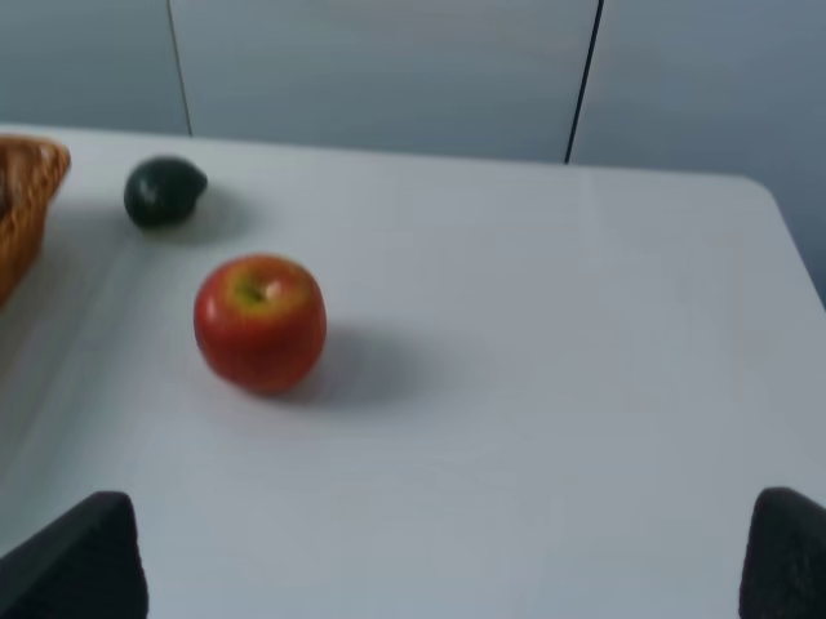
What's the sideways correction so the jaws line up with the red apple seen at (260, 321)? I need it in millimeters. Format: JSON Use signs: + is right.
Answer: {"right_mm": -81}
What's the forward offset of the red apple seen at (260, 321) from the fingertips along the tool axis? I need it in millimeters. Format: JSON
Answer: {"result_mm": 312}
